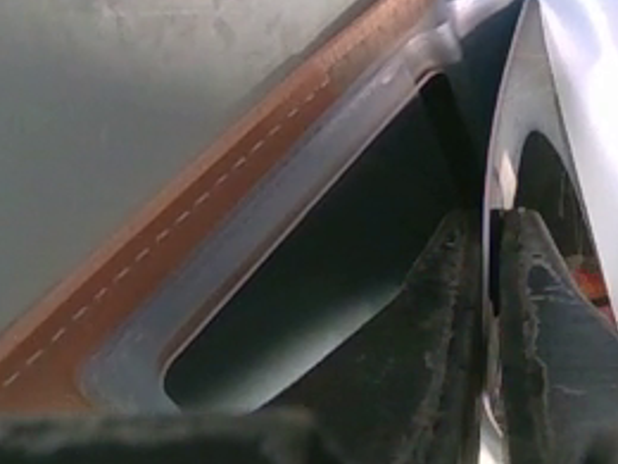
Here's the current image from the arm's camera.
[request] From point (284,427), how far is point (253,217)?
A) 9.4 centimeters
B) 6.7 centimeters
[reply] A)
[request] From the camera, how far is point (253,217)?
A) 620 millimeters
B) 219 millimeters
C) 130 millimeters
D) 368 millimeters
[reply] C)
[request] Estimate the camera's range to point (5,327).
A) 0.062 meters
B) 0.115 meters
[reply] B)
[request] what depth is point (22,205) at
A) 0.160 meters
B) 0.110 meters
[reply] B)
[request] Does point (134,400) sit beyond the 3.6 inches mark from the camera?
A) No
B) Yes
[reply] B)
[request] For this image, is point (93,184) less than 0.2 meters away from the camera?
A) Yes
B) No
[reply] A)
